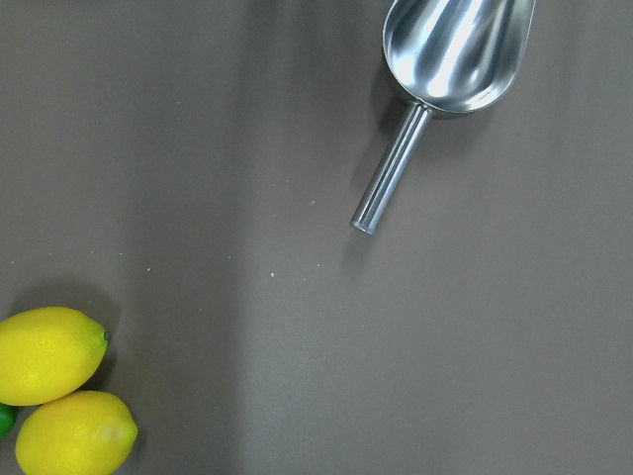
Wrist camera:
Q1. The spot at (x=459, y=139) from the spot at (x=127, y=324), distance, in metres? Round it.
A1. 0.30 m.

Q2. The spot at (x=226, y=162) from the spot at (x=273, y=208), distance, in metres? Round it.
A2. 0.05 m.

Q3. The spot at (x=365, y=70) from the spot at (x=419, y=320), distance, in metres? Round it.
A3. 0.20 m.

